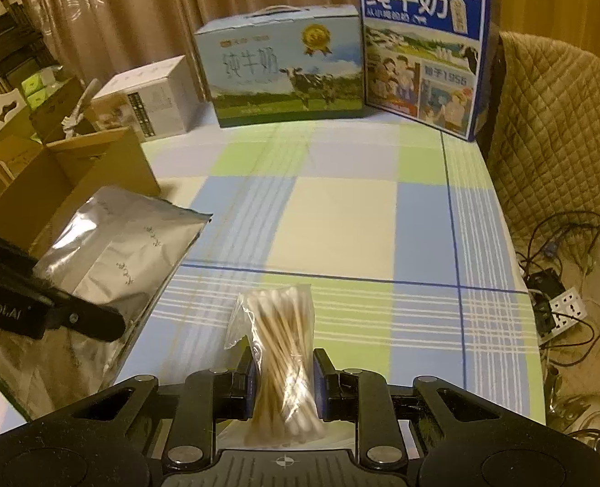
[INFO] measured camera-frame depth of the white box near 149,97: 0.558 m
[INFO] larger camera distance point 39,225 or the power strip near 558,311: The power strip near 558,311
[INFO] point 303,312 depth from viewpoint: 0.141 m
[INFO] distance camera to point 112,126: 0.597 m
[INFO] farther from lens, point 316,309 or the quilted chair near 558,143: The quilted chair near 558,143
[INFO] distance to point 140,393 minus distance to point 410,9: -0.348 m
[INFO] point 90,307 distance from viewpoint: 0.152 m
